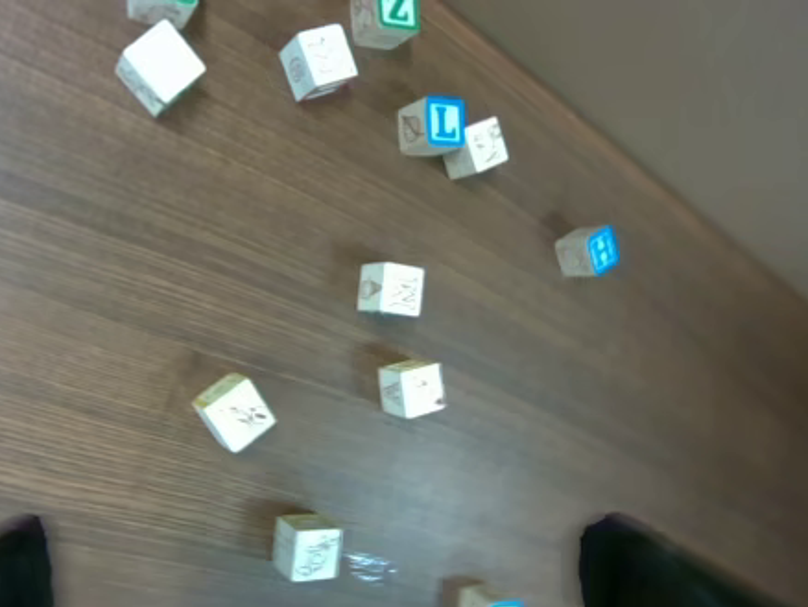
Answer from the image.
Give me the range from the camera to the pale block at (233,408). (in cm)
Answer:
It's 32.3 cm away.
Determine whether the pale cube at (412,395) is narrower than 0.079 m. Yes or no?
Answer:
Yes.
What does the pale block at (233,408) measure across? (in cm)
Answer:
About 3.1 cm.
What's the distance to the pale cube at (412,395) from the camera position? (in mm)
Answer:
377 mm, roughly.
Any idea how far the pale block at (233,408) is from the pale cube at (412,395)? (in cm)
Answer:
Roughly 11.7 cm.
